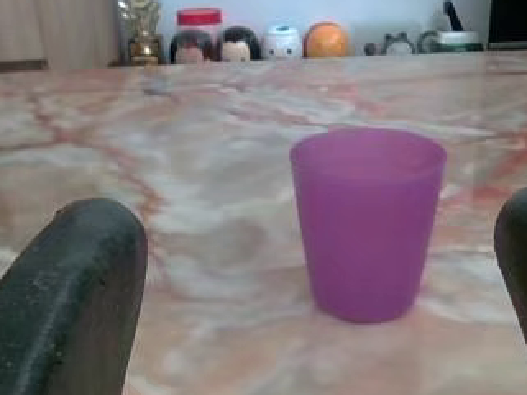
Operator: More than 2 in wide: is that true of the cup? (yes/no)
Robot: yes
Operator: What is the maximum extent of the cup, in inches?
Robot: 3.9
